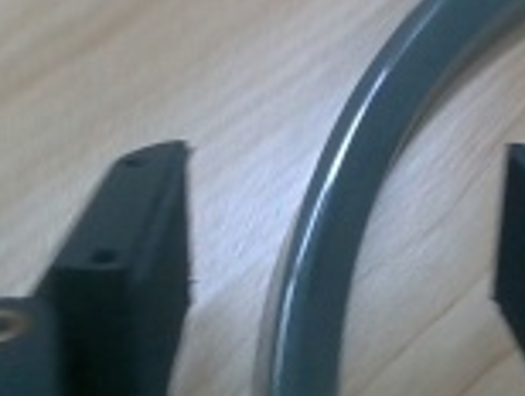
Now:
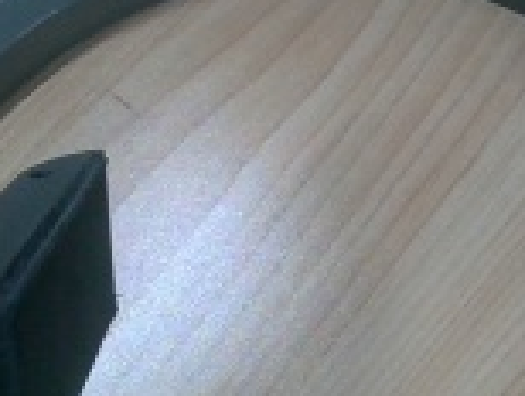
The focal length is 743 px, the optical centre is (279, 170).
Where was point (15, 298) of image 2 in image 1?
on the gripper
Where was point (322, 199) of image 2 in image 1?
out of view
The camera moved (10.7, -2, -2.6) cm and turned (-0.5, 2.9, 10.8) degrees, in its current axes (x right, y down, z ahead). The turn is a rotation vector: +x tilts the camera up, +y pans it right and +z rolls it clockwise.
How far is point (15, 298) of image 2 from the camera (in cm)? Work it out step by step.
Match in image 1: it moves with the camera, so can't triangulate
Estimated depth ≈ 7.3 cm
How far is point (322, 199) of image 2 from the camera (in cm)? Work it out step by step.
Match in image 1: out of view, so can't triangulate
Estimated depth ≈ 18.6 cm
